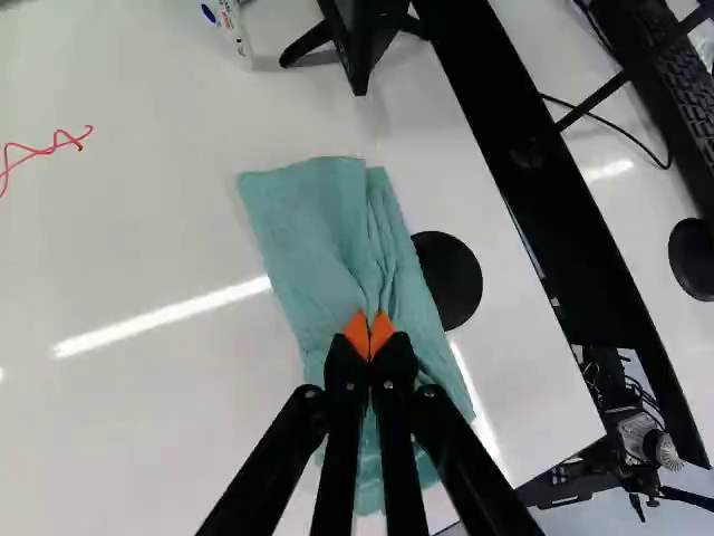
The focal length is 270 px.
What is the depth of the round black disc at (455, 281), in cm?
24.1
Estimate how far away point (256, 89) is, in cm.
24.4
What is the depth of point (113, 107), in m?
0.226
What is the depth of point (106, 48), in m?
0.233
